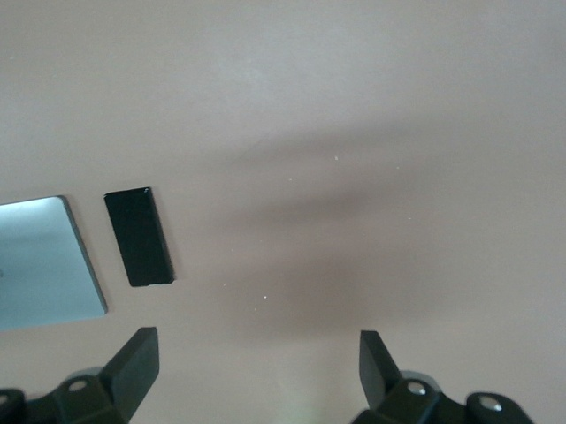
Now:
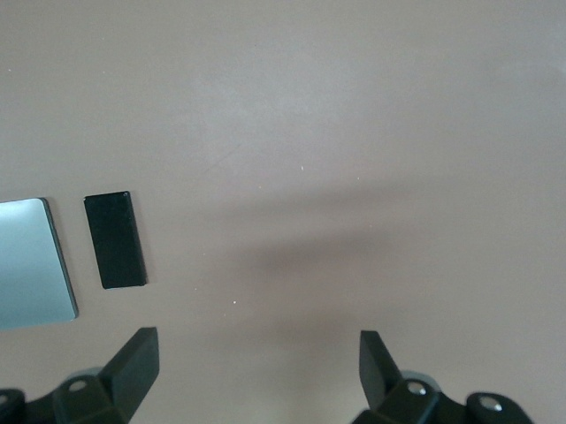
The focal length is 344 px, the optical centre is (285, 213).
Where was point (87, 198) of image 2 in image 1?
[107, 195]
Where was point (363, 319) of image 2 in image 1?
[399, 311]
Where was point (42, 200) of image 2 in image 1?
[60, 198]
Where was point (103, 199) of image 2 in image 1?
[124, 195]
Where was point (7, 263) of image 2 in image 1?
[32, 262]
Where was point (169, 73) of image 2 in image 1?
[186, 55]
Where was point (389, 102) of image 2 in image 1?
[435, 81]
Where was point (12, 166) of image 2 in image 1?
[26, 163]
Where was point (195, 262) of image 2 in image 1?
[223, 258]
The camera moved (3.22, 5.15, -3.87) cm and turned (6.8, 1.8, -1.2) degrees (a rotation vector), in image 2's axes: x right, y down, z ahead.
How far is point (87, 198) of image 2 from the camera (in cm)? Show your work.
Same point in image 1: (107, 195)
Lens distortion: small
Corrected for the turn = (107, 195) rotated by (-6.8, -1.8, 1.2) degrees = (93, 232)
Parallax in y = 232 - 198 = 34 px
Pixels from centre = 232 - 213 = 19 px
Depth = (focal length × move down - pixels from centre × move ahead) / parallax = (344 × 5.15 - 19 × (-3.87)) / 34 = (1771.6 - (-73.53)) / 34 = 1845.13 / 34 = 54.3 cm
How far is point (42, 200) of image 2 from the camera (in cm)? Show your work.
Same point in image 1: (60, 198)
Lens distortion: small
Corrected for the turn = (60, 198) rotated by (-6.8, -1.8, 1.2) degrees = (44, 234)
Parallax in y = 234 - 200 = 34 px
Pixels from centre = 234 - 213 = 21 px
Depth = (focal length × move down - pixels from centre × move ahead) / parallax = (344 × 5.15 - 21 × (-3.87)) / 34 = (1771.6 - (-81.27)) / 34 = 1852.87 / 34 = 54.5 cm
